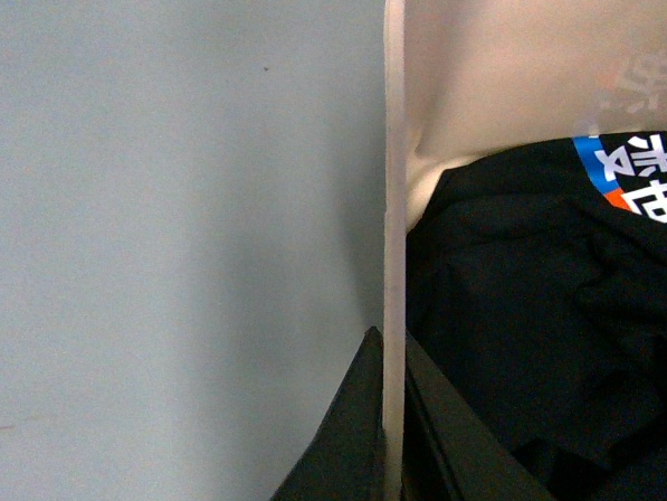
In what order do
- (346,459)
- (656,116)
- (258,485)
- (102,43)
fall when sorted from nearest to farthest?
1. (346,459)
2. (656,116)
3. (258,485)
4. (102,43)

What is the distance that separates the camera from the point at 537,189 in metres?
0.244

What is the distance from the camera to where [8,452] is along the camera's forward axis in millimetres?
321

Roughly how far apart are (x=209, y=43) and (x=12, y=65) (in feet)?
0.551

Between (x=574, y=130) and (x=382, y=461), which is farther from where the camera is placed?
(x=574, y=130)

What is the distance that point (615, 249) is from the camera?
0.237 meters

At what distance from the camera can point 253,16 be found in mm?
343

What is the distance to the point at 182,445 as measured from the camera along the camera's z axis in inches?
12.01

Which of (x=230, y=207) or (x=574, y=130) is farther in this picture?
(x=230, y=207)

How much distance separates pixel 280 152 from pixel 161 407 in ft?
0.655

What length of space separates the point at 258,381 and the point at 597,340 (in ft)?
0.683

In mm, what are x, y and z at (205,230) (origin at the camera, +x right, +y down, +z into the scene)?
(-93, -14, 325)

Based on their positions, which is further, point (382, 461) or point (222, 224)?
point (222, 224)

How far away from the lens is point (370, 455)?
0.210ft

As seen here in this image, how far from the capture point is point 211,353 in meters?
0.311

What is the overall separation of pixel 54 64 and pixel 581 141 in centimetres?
39.1

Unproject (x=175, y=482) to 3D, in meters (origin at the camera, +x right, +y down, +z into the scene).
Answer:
(-0.108, 0.159, 0.302)

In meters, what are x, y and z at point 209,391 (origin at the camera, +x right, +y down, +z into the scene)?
(-0.086, 0.098, 0.308)

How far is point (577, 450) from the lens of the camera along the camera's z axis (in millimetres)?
211

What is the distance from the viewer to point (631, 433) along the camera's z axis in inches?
8.40

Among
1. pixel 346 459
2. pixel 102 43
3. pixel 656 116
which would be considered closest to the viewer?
pixel 346 459

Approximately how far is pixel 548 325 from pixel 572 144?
0.100 meters

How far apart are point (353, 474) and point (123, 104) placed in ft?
1.189
